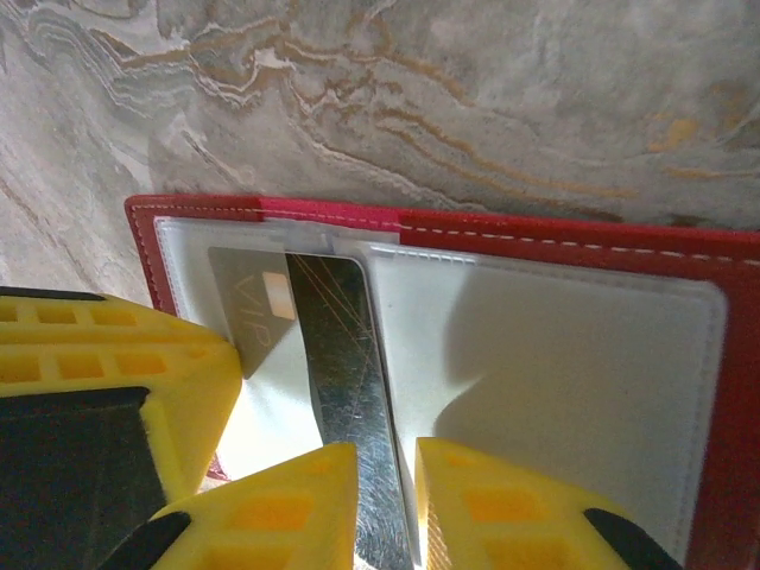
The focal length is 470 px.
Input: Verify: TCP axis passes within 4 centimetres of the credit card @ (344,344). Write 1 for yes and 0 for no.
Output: 1
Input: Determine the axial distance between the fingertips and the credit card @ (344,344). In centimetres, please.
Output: 1.7 centimetres
